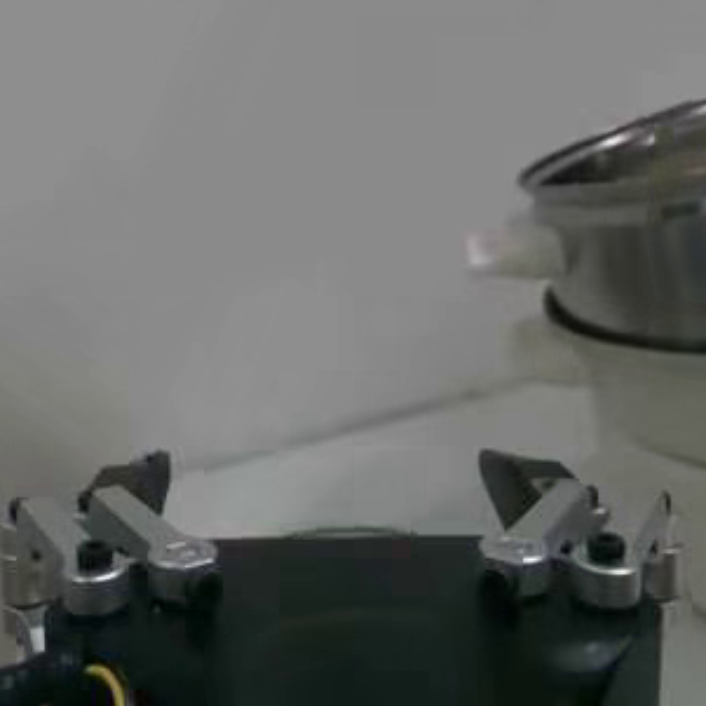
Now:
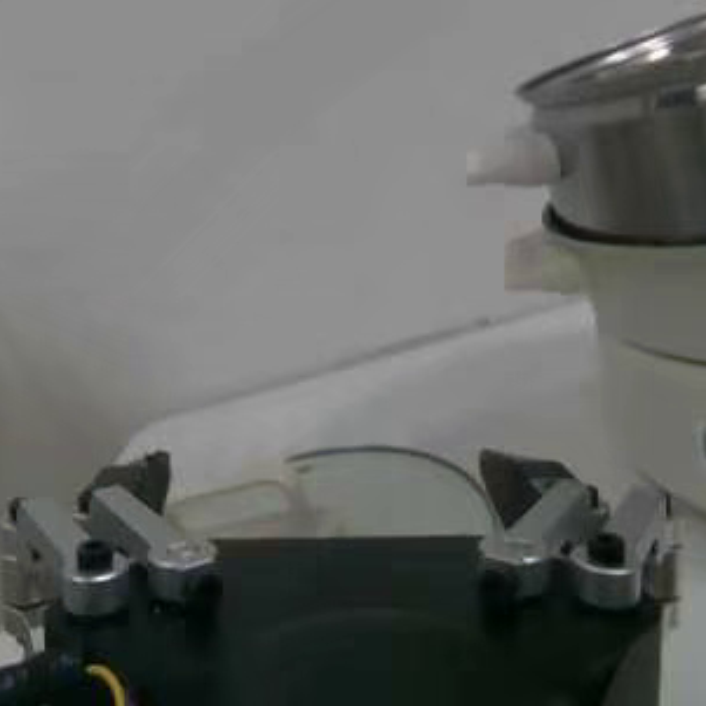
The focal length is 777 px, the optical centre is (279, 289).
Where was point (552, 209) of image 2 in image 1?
[553, 297]
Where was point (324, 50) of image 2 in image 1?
[316, 120]
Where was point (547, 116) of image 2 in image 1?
[551, 212]
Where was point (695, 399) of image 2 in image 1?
[705, 502]
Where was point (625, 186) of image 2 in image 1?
[634, 288]
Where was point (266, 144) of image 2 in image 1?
[255, 211]
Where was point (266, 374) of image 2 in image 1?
[251, 441]
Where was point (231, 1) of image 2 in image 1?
[223, 69]
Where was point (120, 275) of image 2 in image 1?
[104, 339]
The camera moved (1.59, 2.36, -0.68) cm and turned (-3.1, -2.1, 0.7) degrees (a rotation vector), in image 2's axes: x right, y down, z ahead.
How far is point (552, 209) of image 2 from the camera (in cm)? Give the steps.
Match in image 1: (553, 297)
Lens distortion: small
Corrected for the turn = (553, 297) rotated by (3.1, 2.1, -0.7) degrees = (586, 251)
Parallax in y = 251 - 209 = 42 px
Pixels from centre = 251 - 289 = -38 px
Depth = (focal length * move down - pixels from centre * move ahead) / parallax = (777 * 2.36 - (-38) * (-0.68)) / 42 = (1833.72 - 25.84) / 42 = 1807.88 / 42 = 43.0 cm
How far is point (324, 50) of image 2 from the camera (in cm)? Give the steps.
Match in image 1: (316, 120)
Lens distortion: small
Corrected for the turn = (316, 120) rotated by (3.1, 2.1, -0.7) degrees = (343, 74)
Parallax in y = 74 - 50 = 24 px
Pixels from centre = 74 - 289 = -215 px
Depth = (focal length * move down - pixels from centre * move ahead) / parallax = (777 * 2.36 - (-215) * (-0.68)) / 24 = (1833.72 - 146.2) / 24 = 1687.52 / 24 = 70.3 cm
